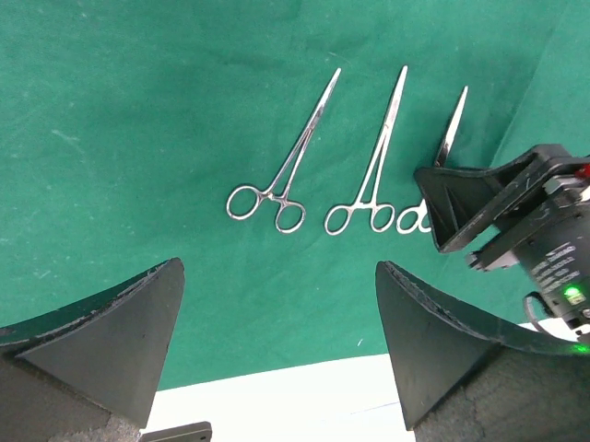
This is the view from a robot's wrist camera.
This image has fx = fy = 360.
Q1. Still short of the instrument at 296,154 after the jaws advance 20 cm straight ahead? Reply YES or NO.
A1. NO

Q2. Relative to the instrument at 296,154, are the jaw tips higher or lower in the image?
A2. lower

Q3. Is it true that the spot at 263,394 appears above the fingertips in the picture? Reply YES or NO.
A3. NO

